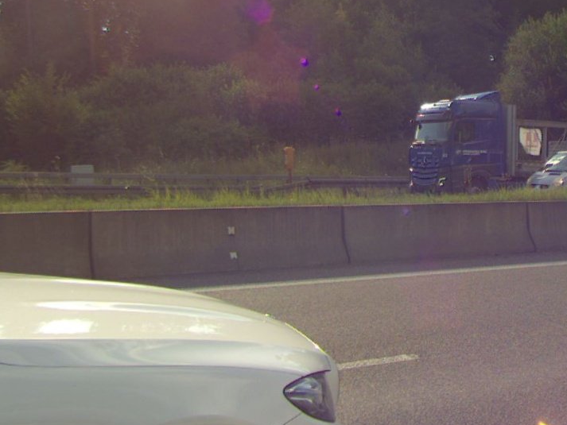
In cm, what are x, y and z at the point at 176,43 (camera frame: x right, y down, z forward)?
(-1024, -1580, 7667)

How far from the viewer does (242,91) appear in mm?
46083

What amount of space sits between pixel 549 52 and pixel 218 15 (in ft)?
146

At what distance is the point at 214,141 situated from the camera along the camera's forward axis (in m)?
42.7

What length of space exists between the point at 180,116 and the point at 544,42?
20586 mm

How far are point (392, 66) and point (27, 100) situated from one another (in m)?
28.2

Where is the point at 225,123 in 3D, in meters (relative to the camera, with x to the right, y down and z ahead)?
(-3.10, -4.76, 43.59)

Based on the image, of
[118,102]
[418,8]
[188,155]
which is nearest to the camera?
[188,155]

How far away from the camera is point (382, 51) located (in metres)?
62.9

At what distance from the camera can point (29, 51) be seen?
80.8m

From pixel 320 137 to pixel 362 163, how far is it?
10389mm

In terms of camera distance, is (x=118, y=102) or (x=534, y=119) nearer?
(x=534, y=119)

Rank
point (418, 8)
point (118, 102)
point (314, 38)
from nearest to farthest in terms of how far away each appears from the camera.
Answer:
point (118, 102) < point (314, 38) < point (418, 8)

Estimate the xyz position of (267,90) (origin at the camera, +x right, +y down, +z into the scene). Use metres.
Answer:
(-0.87, -7.06, 46.98)

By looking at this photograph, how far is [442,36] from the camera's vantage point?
7645cm

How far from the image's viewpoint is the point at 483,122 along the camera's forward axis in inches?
1057

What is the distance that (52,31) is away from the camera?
82175 millimetres

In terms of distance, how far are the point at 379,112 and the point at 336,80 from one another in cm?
360

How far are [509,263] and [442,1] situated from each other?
6991 centimetres

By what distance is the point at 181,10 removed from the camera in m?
76.8

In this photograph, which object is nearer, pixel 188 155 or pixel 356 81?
pixel 188 155

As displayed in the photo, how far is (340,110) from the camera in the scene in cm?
4713

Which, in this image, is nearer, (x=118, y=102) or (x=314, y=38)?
(x=118, y=102)
